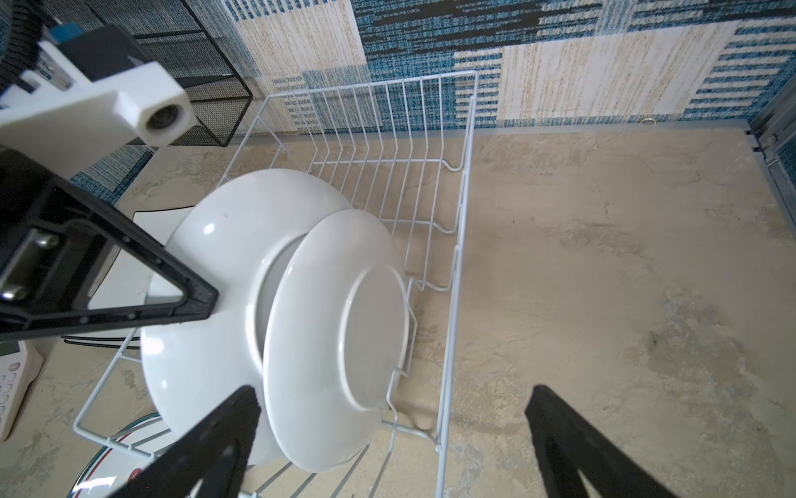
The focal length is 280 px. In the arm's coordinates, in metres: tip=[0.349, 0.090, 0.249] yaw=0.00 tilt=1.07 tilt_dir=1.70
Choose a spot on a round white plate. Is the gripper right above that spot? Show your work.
Round white plate: at (338, 320)
Going straight down, the gripper lands at: (444, 431)
Error right in the image: about -0.052 m
Error up in the image: about 0.056 m
Image right, in the arm's axes = (cos(yaw), sin(yaw)) = (cos(0.00), sin(0.00)) = (1.000, 0.000)
Image up, in the arm's axes = (-sin(yaw), cos(yaw)) = (0.000, 1.000)
Move = error right * image right + error up * image up = -0.052 * (1.000, 0.000) + 0.056 * (0.000, 1.000) = (-0.052, 0.056) m
Target = tip + move = (0.349, 0.090) + (-0.052, 0.056) = (0.297, 0.146) m
Length of the move = sqrt((-0.052)^2 + 0.056^2) = 0.076 m
Lined up (within 0.02 m)? 0.076 >= 0.02, so no
